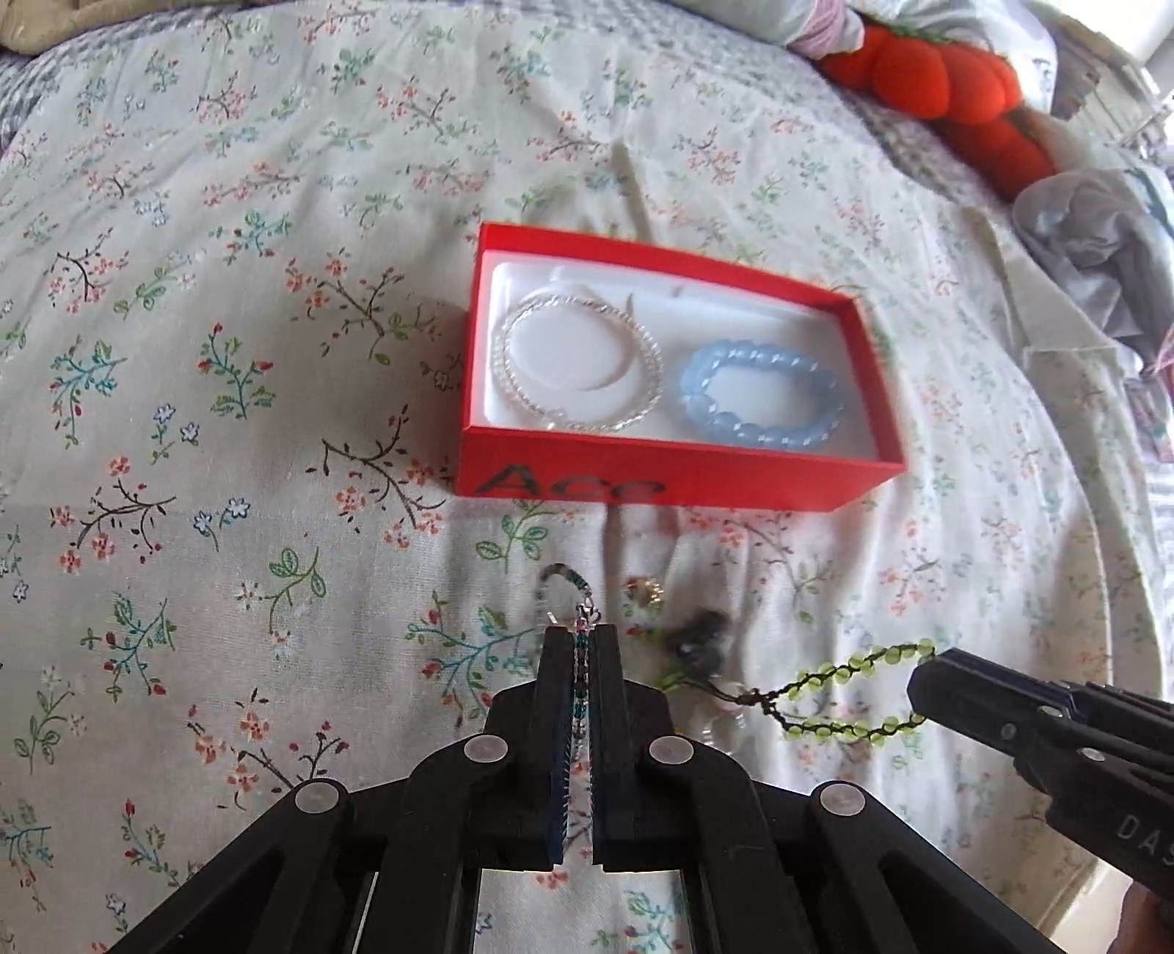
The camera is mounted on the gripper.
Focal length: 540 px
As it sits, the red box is 5.0 cm tall.
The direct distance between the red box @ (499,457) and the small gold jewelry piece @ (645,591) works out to 8.3 cm.
